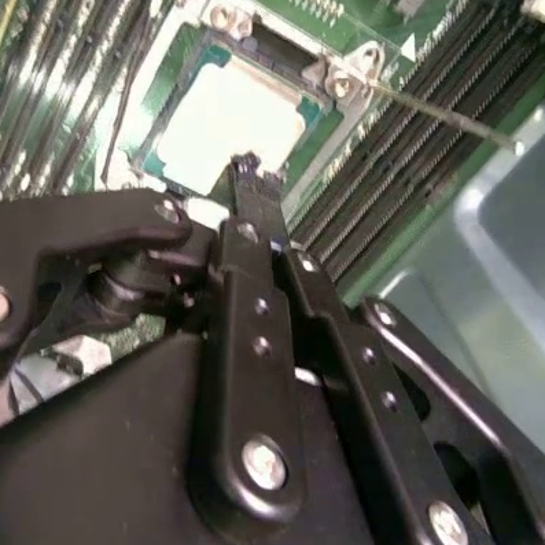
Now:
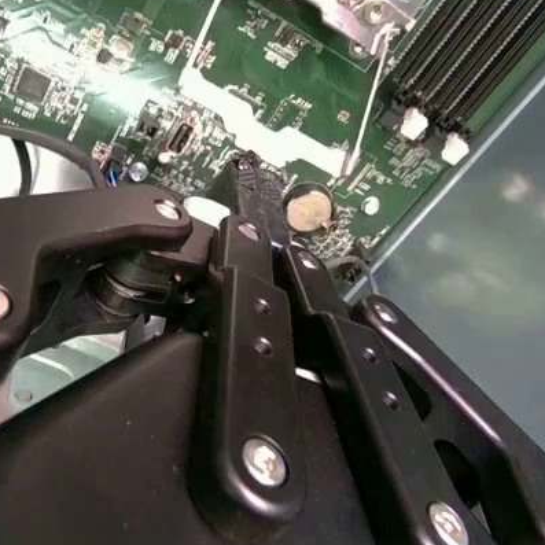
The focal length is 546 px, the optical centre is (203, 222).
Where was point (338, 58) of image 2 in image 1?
hidden
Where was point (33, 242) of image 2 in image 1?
on the gripper
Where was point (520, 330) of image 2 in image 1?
hidden
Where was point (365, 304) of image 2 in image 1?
on the gripper
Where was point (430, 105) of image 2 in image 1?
hidden
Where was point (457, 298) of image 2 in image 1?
hidden
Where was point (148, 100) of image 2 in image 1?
hidden
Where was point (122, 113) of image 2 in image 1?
hidden
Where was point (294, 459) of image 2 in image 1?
on the gripper
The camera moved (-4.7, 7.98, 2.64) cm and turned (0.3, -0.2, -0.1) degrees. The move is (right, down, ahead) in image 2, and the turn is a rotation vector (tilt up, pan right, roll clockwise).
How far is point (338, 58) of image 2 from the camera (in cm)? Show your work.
Match in image 1: hidden, so can't triangulate
Depth by eye ≈ 20.3 cm
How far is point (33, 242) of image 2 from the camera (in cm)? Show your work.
Match in image 1: it moves with the camera, so can't triangulate
Depth by eye ≈ 8.7 cm
